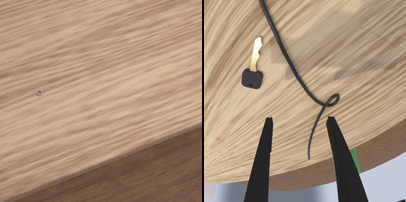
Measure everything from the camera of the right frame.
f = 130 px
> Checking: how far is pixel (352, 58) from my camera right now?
~11.8 cm.
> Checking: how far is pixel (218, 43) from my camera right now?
~9.0 cm.
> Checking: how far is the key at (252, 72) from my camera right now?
~11.4 cm.
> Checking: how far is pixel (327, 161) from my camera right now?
~226.5 cm.
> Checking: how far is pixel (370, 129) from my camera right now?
~21.5 cm.
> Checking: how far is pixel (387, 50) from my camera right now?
~11.4 cm.
